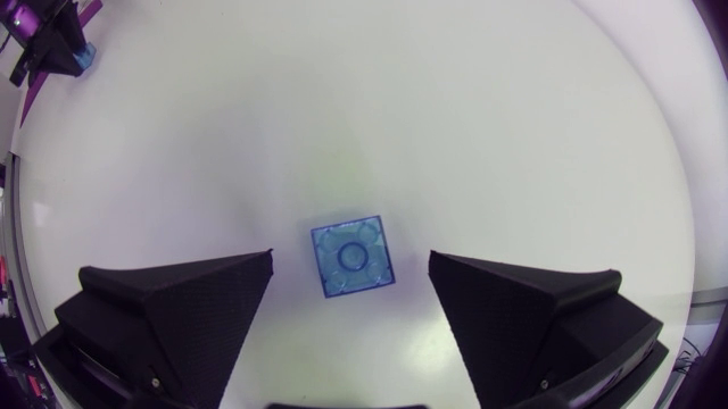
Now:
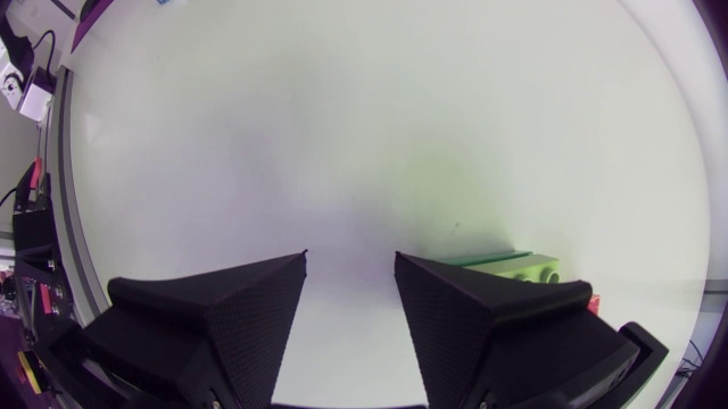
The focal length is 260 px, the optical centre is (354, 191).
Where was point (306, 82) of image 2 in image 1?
[153, 243]
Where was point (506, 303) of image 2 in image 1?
on the gripper
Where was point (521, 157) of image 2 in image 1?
[389, 324]
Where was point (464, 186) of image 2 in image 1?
[308, 365]
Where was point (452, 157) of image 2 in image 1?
[291, 336]
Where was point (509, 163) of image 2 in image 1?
[368, 334]
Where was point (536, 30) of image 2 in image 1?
[450, 96]
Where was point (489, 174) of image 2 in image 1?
[340, 350]
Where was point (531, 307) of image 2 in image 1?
on the gripper
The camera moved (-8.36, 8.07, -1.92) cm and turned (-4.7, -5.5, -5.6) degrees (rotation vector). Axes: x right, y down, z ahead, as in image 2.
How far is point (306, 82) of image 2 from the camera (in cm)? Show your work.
Match in image 1: (153, 243)
Lens distortion: too large to triangulate
Estimated depth ≈ 15.5 cm
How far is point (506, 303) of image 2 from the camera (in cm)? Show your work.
Match in image 1: it moves with the camera, so can't triangulate
Estimated depth ≈ 5.2 cm
